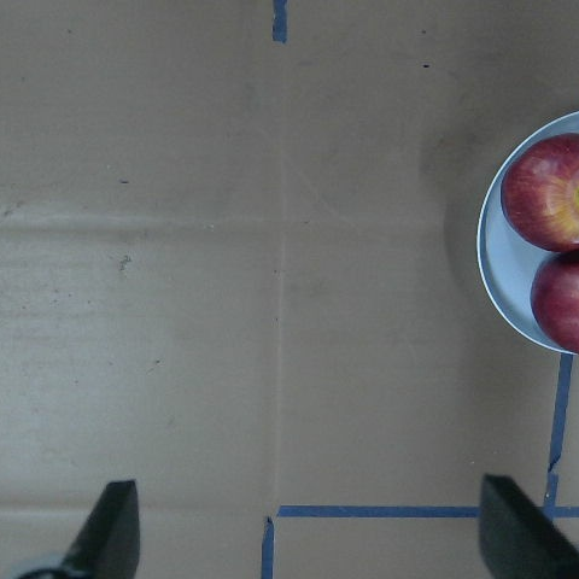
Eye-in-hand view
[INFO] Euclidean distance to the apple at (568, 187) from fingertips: 0.295 m
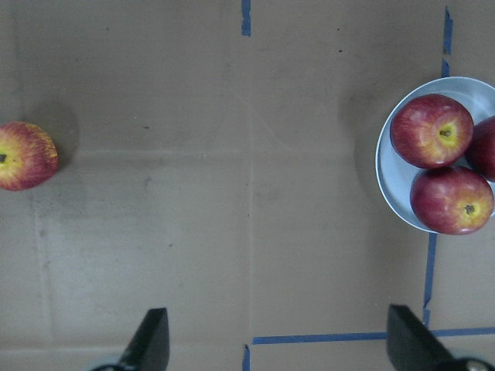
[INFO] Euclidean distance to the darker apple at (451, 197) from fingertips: 0.301 m
